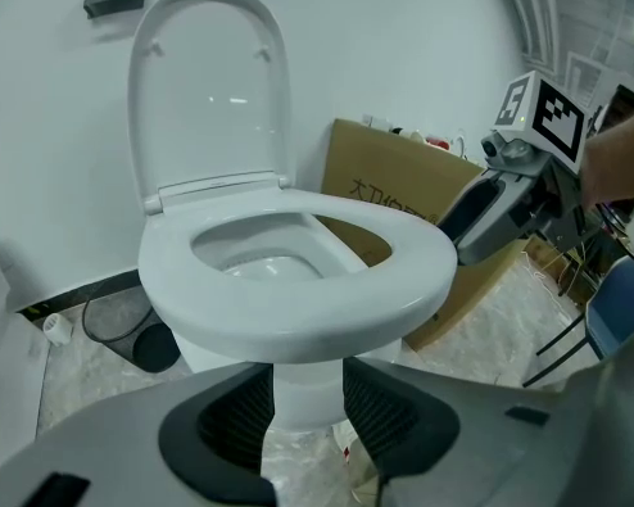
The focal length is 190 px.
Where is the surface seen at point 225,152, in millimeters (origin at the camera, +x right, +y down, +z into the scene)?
(-227, -259, 433)

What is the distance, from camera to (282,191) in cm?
50.9

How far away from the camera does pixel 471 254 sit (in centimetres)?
14.9

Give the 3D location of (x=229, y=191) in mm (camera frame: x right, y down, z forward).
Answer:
(-216, -156, 447)

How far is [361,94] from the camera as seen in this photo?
0.757 metres

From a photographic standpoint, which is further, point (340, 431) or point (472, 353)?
point (472, 353)

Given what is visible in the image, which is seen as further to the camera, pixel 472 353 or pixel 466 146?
pixel 466 146

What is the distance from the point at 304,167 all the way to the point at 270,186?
42.5cm

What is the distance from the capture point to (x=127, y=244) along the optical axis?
1.932ft

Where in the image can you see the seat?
(297, 302)

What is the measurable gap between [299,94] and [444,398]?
0.900 metres

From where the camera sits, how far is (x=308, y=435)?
1.432 ft

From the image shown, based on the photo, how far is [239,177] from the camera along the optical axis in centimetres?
46.8

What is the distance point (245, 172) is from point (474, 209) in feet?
1.659

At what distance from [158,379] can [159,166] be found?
0.654 meters

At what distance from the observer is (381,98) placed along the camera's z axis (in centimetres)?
81.5

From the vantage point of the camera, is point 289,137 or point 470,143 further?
point 470,143

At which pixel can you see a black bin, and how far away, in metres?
[143,342], 0.514 metres

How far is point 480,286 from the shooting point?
1.551 feet
